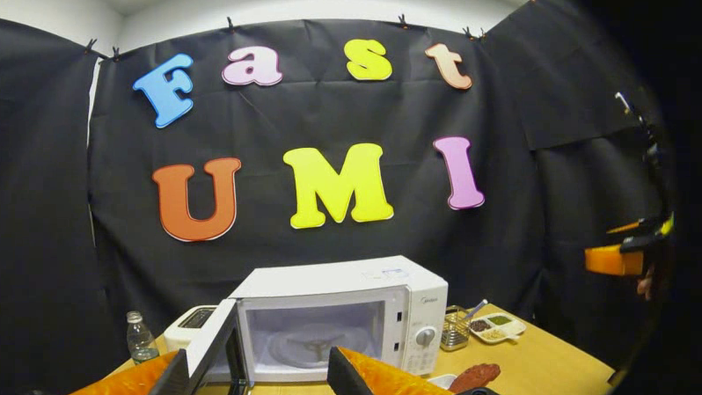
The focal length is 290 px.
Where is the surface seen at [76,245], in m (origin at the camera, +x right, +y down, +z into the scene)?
(-0.814, 0.146, 0.533)

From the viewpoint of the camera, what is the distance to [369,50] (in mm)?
1008

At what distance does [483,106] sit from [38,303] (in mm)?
1698

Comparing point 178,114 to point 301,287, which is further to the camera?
point 178,114

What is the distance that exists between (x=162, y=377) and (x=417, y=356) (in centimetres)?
49.4

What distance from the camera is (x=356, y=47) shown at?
99.5cm

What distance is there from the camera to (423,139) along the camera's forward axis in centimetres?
97.3

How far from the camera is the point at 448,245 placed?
92.2 centimetres

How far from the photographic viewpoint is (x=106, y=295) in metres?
0.610

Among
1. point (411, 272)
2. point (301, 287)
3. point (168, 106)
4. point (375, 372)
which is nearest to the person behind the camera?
point (375, 372)

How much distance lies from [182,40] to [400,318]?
1.278m

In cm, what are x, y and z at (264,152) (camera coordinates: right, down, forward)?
(-27.0, -16.8, 86.5)

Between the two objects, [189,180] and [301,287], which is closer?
[301,287]

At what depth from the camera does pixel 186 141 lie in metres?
0.804

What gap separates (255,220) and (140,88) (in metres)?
0.738

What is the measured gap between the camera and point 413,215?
91.9 centimetres

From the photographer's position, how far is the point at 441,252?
0.916 m
